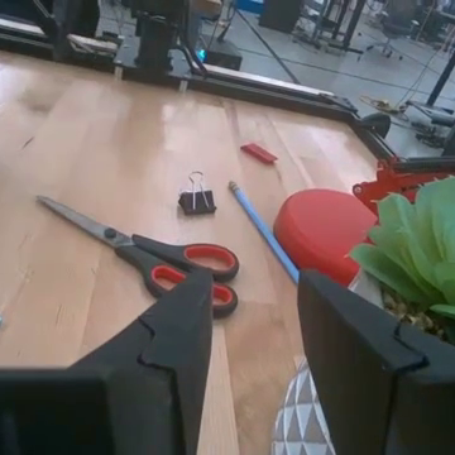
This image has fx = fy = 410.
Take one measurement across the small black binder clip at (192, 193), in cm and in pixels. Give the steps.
Real span ≈ 3.3 cm
Edges: (180, 195), (211, 191)
Span in the image = √((211 − 180)² + (195 − 191)²) = 31 px
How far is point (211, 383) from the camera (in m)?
0.244
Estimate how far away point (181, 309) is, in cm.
7.6
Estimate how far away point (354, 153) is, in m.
0.628
